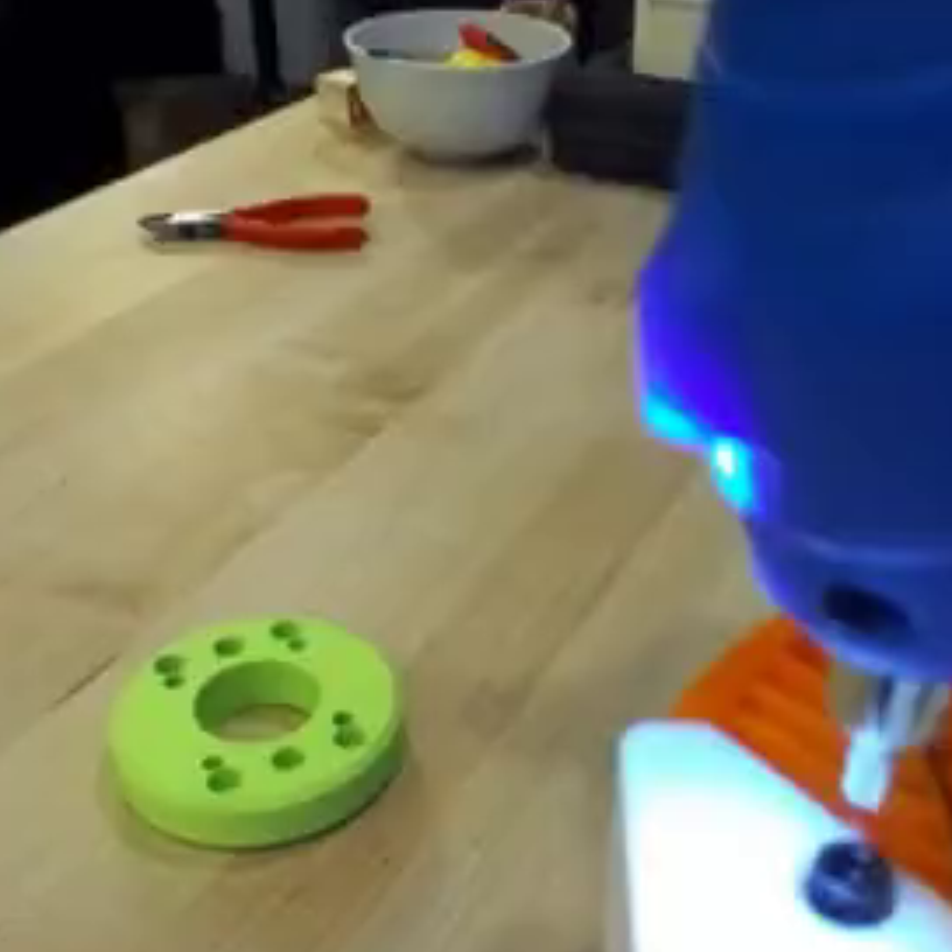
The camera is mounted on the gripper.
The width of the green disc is 8.5 cm.
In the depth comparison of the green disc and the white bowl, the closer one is the green disc.
